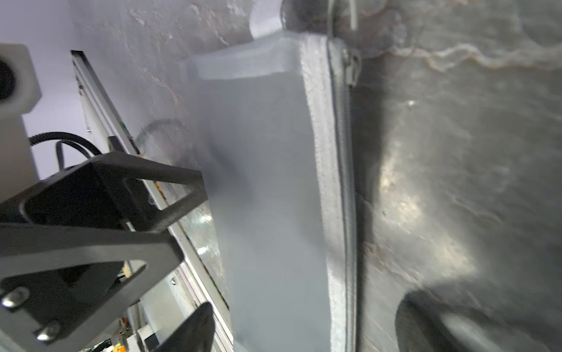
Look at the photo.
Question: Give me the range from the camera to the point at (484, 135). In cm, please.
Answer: ~6 centimeters.

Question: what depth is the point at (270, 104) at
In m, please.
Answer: ~0.11 meters.

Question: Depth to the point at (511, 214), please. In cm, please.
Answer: ~6 centimeters.

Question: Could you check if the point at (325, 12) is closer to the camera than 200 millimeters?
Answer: Yes.

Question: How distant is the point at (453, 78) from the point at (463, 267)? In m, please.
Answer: ~0.05 meters.

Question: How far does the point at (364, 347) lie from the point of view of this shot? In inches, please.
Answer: ~4 inches.

